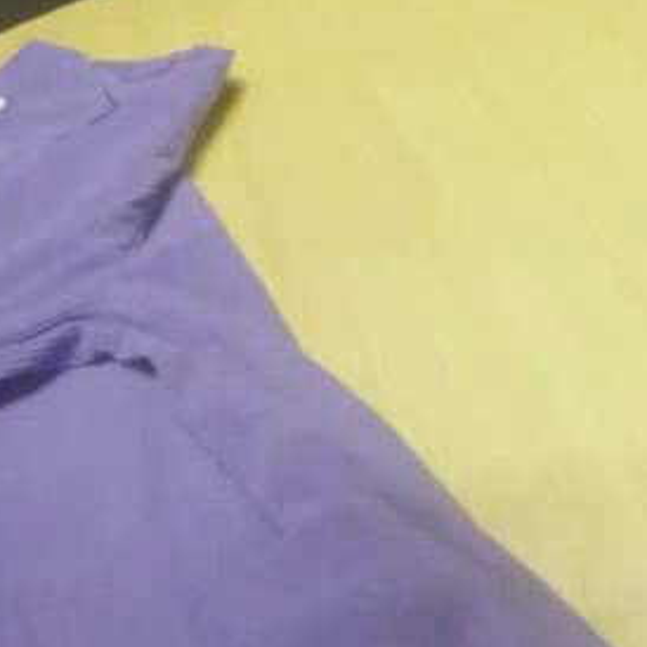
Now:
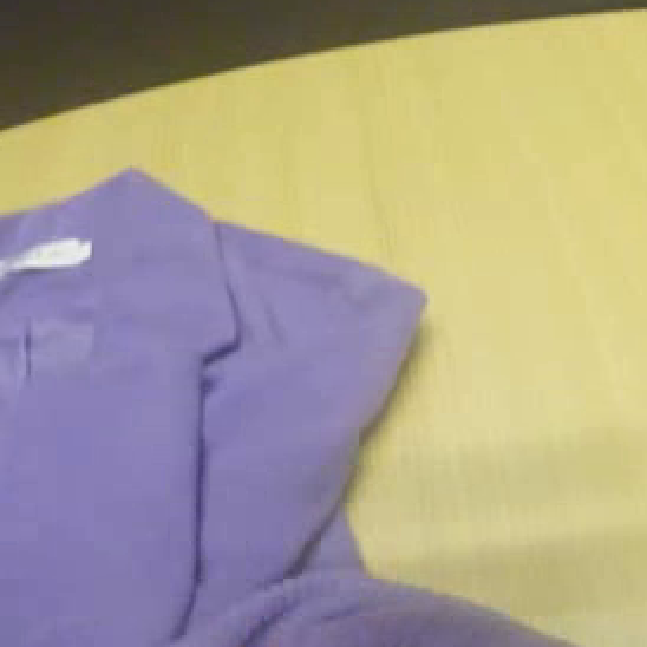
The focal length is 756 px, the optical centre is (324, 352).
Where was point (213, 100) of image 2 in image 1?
[91, 12]
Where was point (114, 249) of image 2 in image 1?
[26, 95]
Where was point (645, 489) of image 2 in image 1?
[411, 140]
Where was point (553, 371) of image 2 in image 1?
[338, 95]
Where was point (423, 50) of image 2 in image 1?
out of view
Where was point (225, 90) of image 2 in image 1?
[99, 5]
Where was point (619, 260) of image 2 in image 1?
[385, 35]
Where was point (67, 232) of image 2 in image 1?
out of view
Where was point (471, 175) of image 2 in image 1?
[278, 13]
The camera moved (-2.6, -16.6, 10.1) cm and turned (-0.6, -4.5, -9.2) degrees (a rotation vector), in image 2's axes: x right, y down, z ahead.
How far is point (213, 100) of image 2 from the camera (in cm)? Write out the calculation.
Same point in image 1: (91, 12)
Lens distortion: too large to triangulate
Depth by eye ≈ 45.4 cm
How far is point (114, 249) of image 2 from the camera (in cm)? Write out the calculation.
Same point in image 1: (26, 95)
Lens distortion: too large to triangulate
Depth by eye ≈ 35.6 cm
